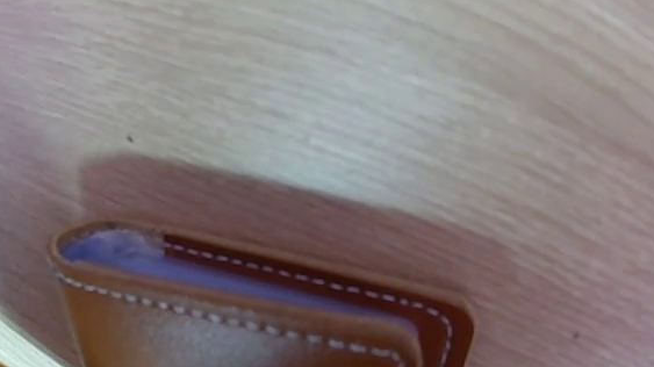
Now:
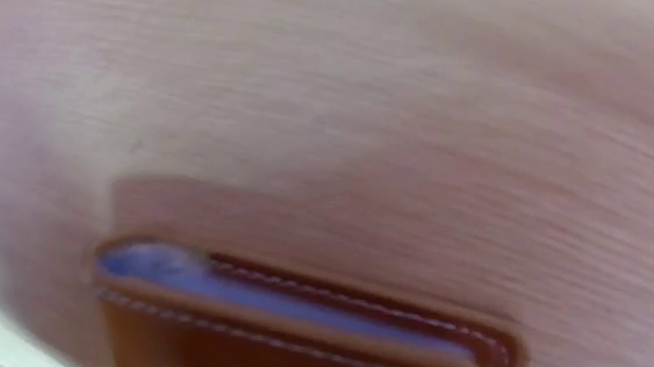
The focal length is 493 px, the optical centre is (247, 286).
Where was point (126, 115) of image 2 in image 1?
[120, 109]
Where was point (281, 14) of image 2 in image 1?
[278, 24]
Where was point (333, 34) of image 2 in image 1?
[328, 47]
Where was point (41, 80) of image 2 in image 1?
[38, 68]
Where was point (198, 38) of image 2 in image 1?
[194, 41]
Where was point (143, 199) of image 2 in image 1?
[133, 191]
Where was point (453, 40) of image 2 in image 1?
[446, 62]
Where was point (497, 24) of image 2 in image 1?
[491, 51]
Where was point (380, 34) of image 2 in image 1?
[374, 51]
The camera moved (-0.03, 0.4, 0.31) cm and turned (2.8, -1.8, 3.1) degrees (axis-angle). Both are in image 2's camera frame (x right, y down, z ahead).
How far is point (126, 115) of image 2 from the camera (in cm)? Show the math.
Same point in image 1: (120, 109)
Lens distortion: too large to triangulate
Estimated depth: about 8.4 cm
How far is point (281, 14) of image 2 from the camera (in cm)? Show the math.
Same point in image 1: (278, 24)
Lens distortion: too large to triangulate
Estimated depth: about 6.4 cm
